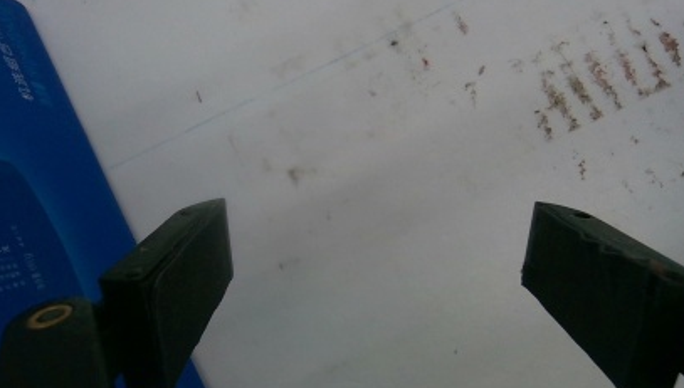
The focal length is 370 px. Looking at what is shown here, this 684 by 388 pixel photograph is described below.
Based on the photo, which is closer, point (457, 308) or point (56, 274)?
point (56, 274)

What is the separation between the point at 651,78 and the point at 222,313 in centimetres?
22.6

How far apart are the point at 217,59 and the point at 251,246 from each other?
0.089 meters

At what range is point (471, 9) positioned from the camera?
0.548ft

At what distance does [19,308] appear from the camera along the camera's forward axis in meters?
0.104

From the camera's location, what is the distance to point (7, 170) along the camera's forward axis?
0.394ft

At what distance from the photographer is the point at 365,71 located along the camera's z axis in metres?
0.169

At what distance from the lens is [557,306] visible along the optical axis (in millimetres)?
84

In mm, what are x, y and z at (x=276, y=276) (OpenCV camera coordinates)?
(-31, 39, 172)

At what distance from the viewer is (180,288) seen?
2.83 inches

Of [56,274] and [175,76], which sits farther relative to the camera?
[175,76]

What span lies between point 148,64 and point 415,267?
15.9cm

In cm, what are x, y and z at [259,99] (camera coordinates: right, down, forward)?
(-3.9, -4.4, 17.1)

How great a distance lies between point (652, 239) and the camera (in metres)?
0.167

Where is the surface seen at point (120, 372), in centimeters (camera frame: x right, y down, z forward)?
(-3.8, 3.1, 6.2)

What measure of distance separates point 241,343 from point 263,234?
5.3cm

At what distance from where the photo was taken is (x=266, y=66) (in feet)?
0.559

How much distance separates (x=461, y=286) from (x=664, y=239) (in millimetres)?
96

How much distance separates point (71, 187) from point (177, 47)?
78 mm

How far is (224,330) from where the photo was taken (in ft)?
0.568

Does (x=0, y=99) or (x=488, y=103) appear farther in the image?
(x=488, y=103)
